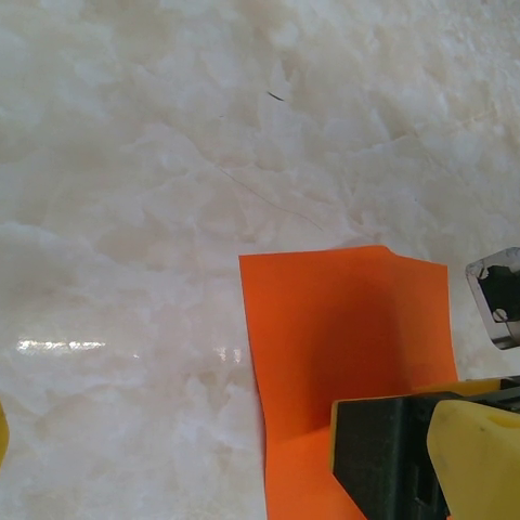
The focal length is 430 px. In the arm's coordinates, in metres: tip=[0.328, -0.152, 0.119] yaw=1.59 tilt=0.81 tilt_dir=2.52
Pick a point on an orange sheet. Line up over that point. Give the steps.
Orange sheet: at (348, 324)
Going straight down, the gripper lands at: (87, 376)
Offset right in the image ≈ 0.153 m
Offset up in the image ≈ 0.024 m
Image right, in the arm's axes = (cos(yaw), sin(yaw)) = (cos(1.59), sin(1.59)) = (-0.019, 1.000)
Image up, in the arm's axes = (-sin(yaw), cos(yaw)) = (-1.000, -0.019)
Move = offset right × image right + offset up × image up = 0.153 × (-0.019, 1.000) + 0.024 × (-1.000, -0.019) = (-0.027, 0.153) m
Target = tip + move = (0.328, -0.152) + (-0.027, 0.153) = (0.301, 0.001) m
Distance to move = √((-0.027)² + 0.153²) = 0.155 m
Lined up to begin with (within 0.02 m)? 0.155 ≥ 0.02, so no
